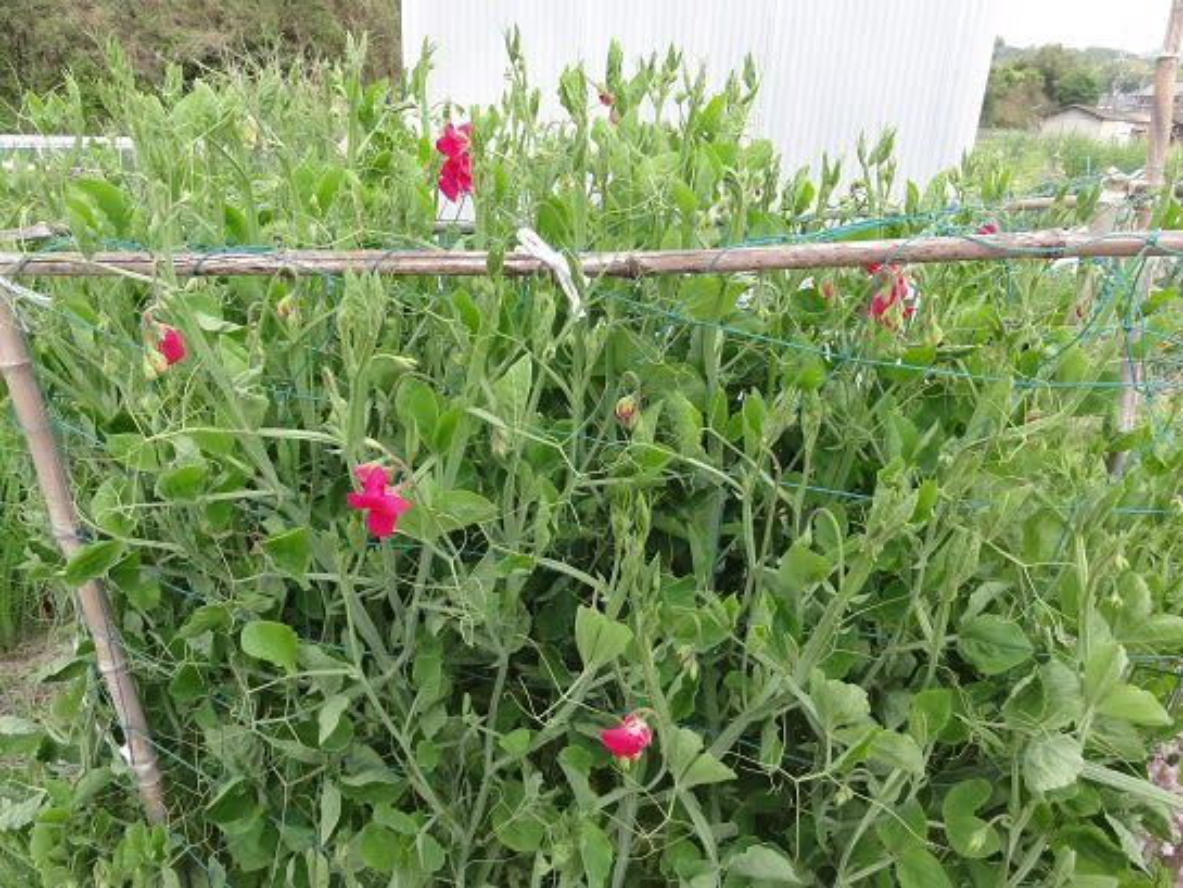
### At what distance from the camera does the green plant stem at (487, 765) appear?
about 1.40 m

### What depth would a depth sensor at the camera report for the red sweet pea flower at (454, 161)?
about 1.42 m

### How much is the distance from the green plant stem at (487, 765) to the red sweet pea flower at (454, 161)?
about 0.55 m

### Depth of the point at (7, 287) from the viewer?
about 1.41 m

